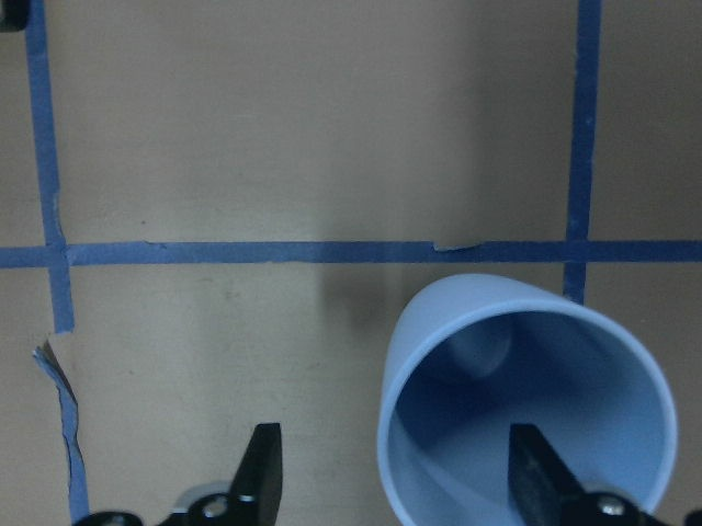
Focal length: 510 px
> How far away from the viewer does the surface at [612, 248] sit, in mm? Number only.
231
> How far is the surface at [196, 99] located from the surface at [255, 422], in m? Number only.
0.154
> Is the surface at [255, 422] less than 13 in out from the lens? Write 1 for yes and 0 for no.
1
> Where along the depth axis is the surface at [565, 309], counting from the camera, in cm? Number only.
15.0
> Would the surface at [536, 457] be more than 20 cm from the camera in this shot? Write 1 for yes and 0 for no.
0
